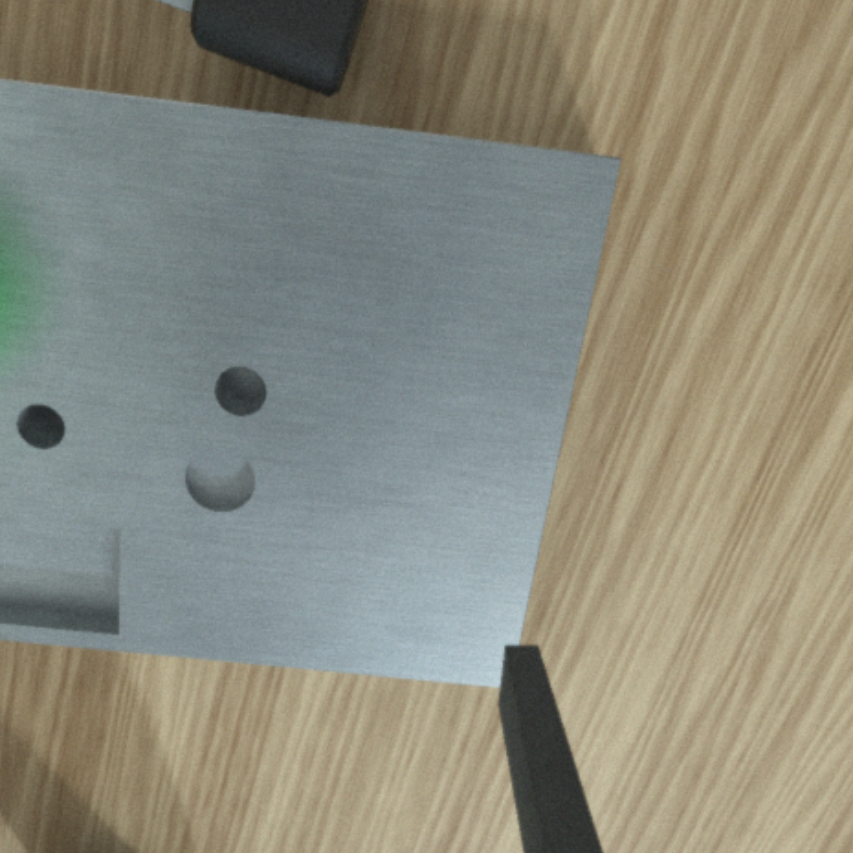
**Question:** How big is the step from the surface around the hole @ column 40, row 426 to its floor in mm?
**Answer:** ~14mm

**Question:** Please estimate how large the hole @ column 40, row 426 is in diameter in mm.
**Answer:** ~11mm

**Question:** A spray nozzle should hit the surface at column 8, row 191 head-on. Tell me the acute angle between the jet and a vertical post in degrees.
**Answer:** ~0°

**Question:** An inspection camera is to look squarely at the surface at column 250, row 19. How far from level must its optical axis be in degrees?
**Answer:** ~82°

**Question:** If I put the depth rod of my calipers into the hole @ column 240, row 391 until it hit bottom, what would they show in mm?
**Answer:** ~12mm

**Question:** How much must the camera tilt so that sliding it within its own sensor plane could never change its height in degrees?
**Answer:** ~20°

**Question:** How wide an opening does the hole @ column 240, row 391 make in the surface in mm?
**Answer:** ~12mm

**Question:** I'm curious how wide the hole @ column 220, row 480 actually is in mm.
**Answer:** ~17mm

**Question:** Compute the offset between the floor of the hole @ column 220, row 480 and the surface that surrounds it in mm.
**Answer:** ~4mm

